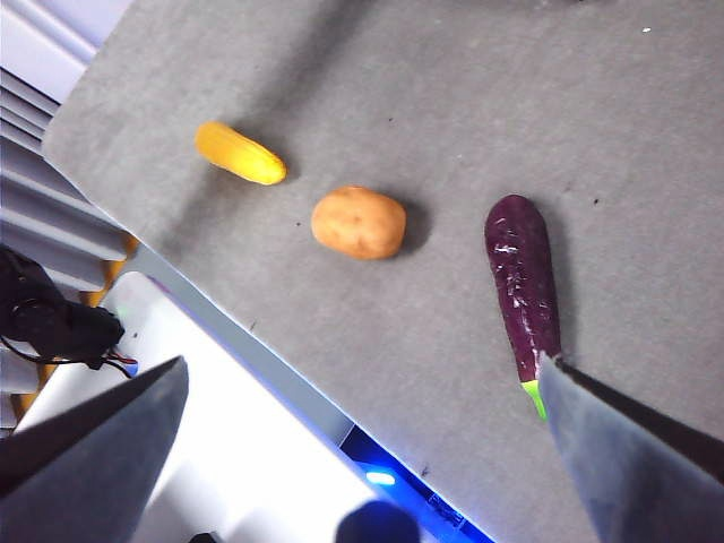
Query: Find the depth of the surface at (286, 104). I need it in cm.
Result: Close to 58.1 centimetres.
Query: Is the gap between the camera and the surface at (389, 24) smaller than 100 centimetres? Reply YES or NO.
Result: YES.
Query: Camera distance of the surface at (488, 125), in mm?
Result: Depth: 463 millimetres.
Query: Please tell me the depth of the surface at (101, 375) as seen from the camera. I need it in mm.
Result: The depth is 575 millimetres.
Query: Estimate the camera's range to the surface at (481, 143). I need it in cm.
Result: I'd estimate 46.1 centimetres.
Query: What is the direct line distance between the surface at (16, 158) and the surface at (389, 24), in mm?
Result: Around 1258 millimetres.
